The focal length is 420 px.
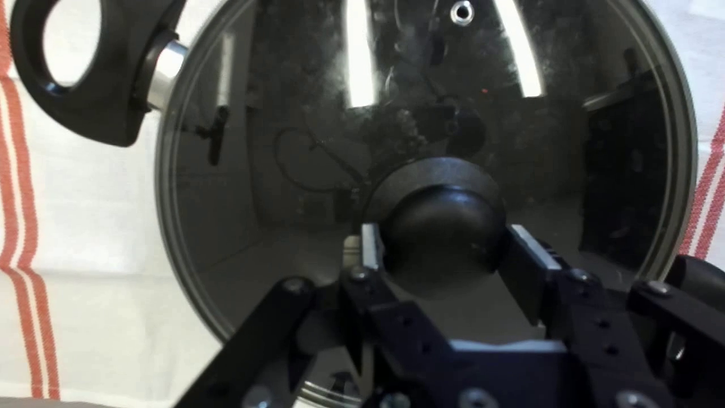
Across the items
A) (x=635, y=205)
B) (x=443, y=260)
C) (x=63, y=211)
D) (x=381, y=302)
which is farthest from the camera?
(x=63, y=211)

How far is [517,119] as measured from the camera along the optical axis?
7.66 inches

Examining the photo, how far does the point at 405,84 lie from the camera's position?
18.7 centimetres

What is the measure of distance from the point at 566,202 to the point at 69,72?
0.334 metres

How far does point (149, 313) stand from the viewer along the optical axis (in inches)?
13.66

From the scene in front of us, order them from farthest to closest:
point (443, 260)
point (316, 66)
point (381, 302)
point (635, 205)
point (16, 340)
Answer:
1. point (16, 340)
2. point (635, 205)
3. point (316, 66)
4. point (443, 260)
5. point (381, 302)

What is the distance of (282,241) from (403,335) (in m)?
0.127

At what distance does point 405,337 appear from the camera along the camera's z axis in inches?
3.64

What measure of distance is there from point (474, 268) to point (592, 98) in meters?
0.102

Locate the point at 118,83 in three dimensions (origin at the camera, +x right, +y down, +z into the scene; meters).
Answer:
(-0.116, -0.058, 0.199)

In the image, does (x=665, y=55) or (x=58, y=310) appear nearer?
(x=665, y=55)

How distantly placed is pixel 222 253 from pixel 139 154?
152 mm

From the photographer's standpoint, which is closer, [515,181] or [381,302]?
[381,302]

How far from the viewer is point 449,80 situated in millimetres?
187

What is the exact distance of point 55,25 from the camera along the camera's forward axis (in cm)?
29.0

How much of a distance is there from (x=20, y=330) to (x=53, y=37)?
0.243 metres

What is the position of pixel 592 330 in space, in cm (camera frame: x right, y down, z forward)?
(5.2, 2.8, 9.5)

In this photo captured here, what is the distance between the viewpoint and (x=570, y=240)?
0.213 meters

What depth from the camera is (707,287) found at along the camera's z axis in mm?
214

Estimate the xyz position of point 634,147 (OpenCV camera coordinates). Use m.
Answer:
(0.133, -0.028, 0.203)

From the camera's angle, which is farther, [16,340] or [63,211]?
[16,340]

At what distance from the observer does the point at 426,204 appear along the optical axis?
0.533ft

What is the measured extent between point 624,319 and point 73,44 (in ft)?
1.168
